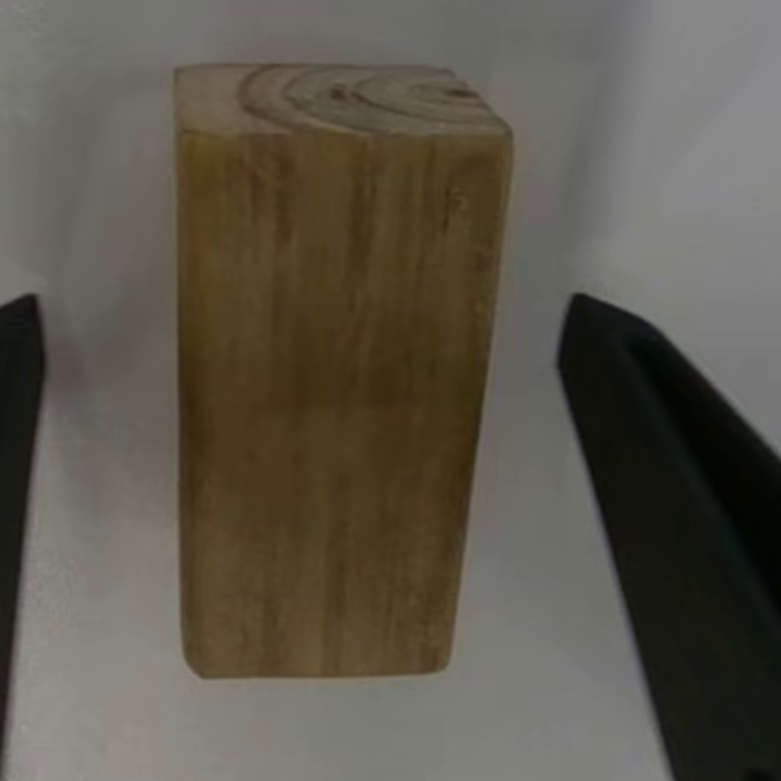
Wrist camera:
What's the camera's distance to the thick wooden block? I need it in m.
approximately 0.109 m

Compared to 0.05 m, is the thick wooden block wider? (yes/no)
no

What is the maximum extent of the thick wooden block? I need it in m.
approximately 0.065 m

